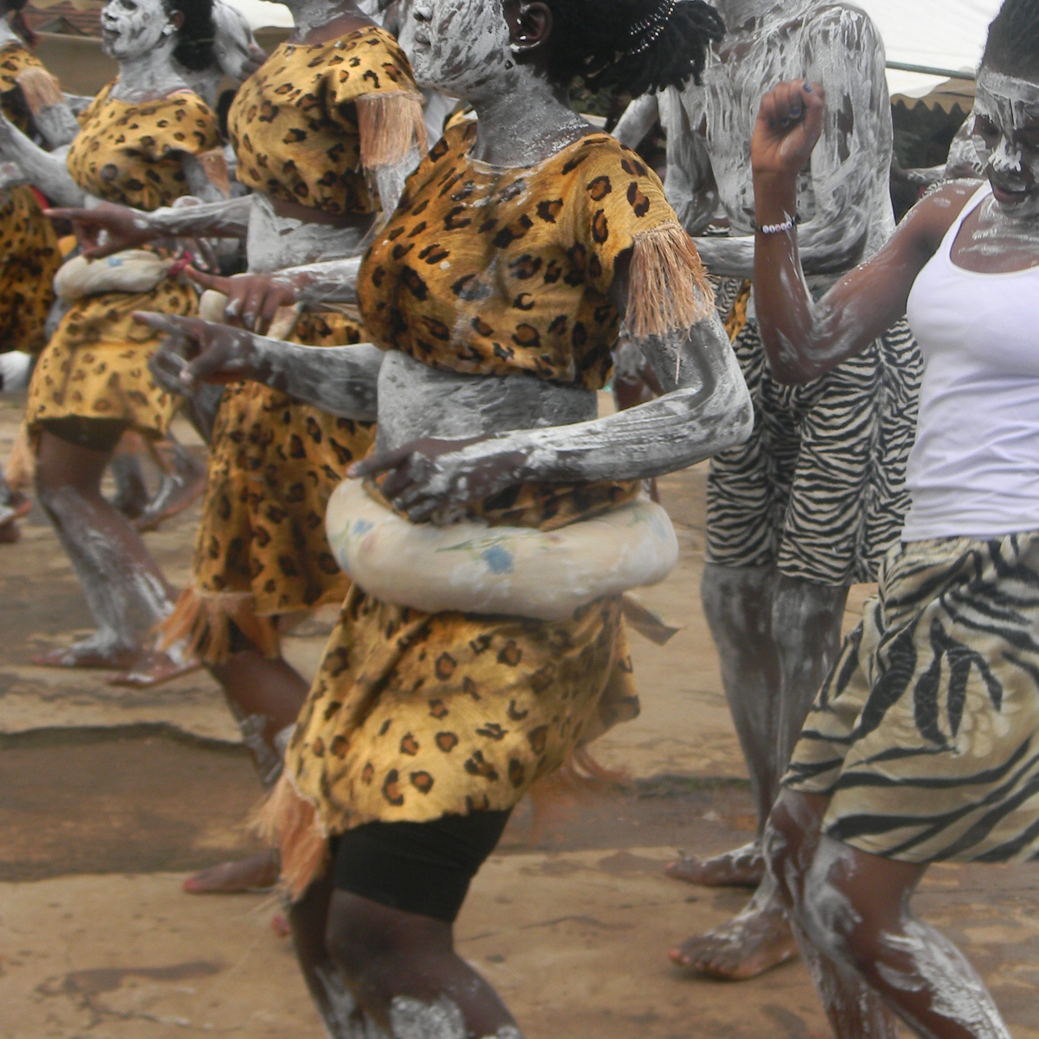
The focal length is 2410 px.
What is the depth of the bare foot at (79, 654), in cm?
518.8
